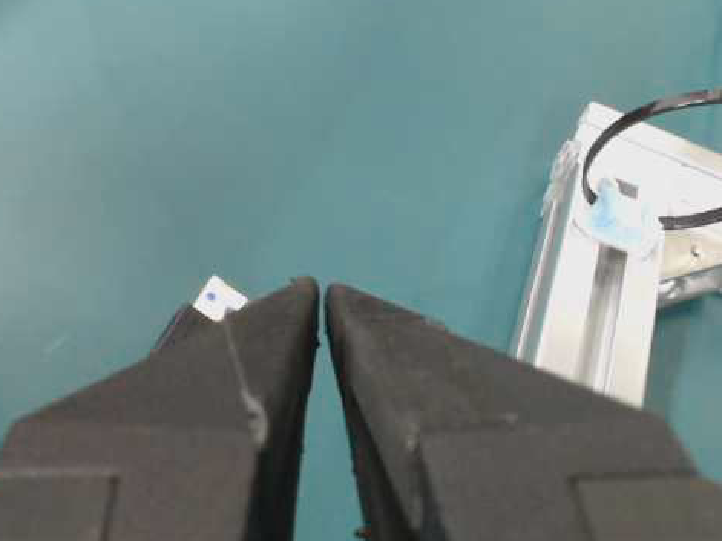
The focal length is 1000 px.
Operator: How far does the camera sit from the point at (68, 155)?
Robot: roughly 287 mm
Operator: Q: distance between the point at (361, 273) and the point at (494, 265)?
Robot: roughly 43 mm
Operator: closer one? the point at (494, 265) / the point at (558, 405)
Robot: the point at (558, 405)
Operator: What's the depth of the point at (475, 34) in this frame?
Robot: roughly 373 mm
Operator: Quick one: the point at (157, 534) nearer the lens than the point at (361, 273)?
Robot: yes
